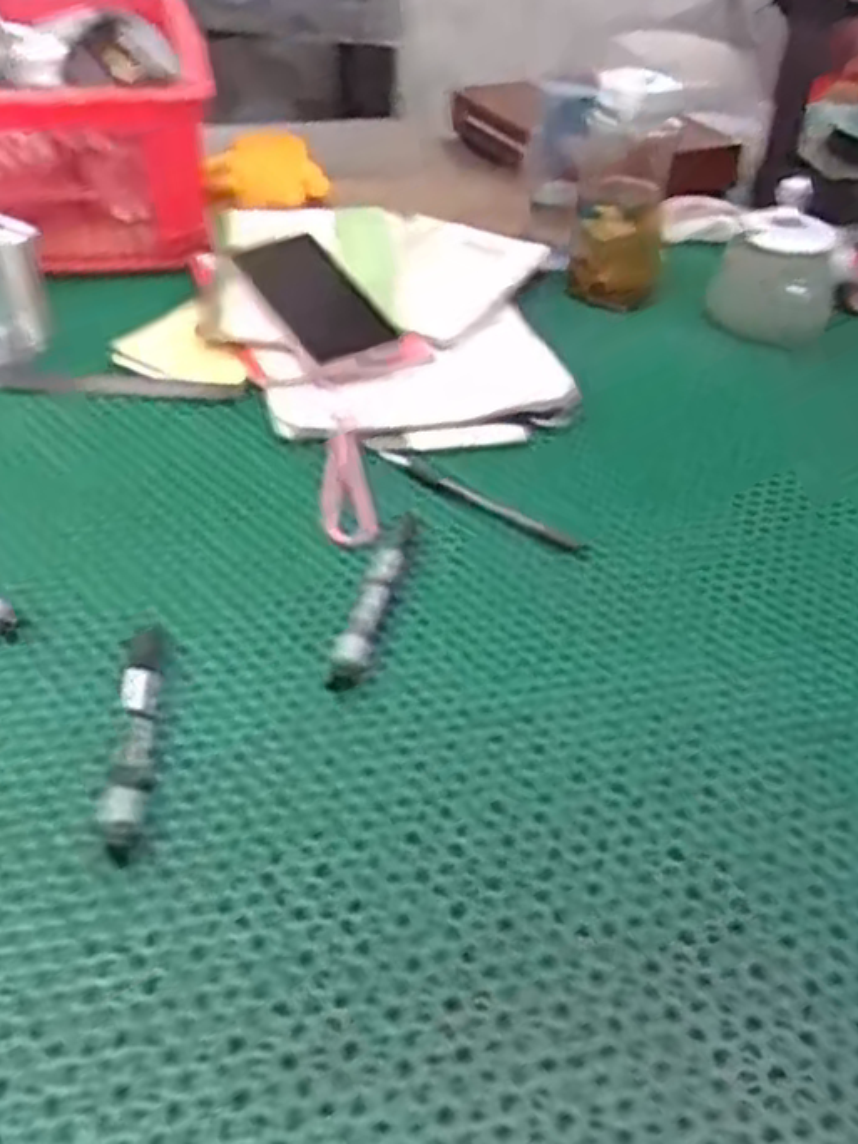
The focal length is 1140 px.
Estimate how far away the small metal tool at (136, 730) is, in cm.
55.3
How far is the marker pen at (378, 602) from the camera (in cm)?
65.2
